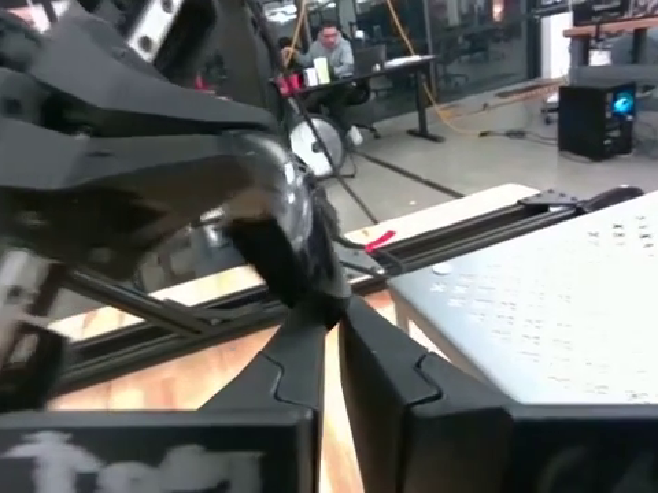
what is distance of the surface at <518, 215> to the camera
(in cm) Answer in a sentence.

The distance between the lens and the surface at <518, 215> is 62.9 centimetres.

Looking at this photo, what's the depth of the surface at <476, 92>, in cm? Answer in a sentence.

Looking through the camera, the surface at <476, 92> is about 464.3 centimetres away.

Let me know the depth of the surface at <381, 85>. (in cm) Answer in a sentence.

The camera sees the surface at <381, 85> at a depth of 412.8 centimetres.

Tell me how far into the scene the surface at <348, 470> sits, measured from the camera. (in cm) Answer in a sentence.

In this image, the depth of the surface at <348, 470> is roughly 32.3 centimetres.

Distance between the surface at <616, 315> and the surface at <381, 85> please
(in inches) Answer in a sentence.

A straight line from the surface at <616, 315> to the surface at <381, 85> would be 166.6 inches long.

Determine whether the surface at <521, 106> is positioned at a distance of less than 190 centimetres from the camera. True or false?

False.

